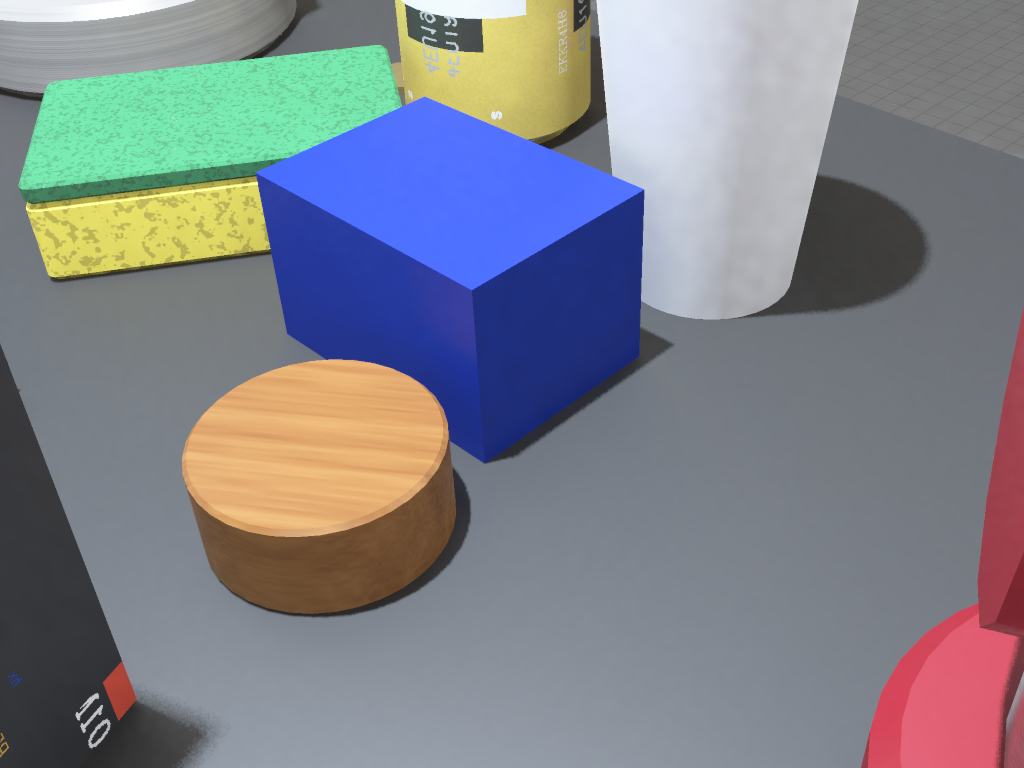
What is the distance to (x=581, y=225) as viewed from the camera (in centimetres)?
26.4

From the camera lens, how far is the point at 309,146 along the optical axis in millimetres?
336

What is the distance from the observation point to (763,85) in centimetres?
26.9

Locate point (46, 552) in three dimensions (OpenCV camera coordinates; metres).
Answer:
(-0.076, 0.027, 0.195)

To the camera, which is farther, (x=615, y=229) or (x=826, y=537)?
(x=615, y=229)

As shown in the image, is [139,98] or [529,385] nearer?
[529,385]

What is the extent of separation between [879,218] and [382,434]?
0.181 metres

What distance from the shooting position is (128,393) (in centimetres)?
30.3

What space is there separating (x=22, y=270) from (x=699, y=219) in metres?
0.198

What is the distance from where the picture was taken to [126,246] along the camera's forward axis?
0.341 m

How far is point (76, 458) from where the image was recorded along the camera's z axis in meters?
0.284

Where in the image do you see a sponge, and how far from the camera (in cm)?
(183, 154), 33.5 cm

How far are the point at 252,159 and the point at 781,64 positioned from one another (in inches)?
5.82

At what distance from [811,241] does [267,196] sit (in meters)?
0.156

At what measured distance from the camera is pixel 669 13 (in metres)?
0.262

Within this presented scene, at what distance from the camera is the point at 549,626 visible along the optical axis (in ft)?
0.782

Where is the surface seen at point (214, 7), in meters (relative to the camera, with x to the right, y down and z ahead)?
(-0.109, -0.137, 0.436)

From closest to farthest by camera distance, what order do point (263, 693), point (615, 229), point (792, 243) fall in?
1. point (263, 693)
2. point (615, 229)
3. point (792, 243)
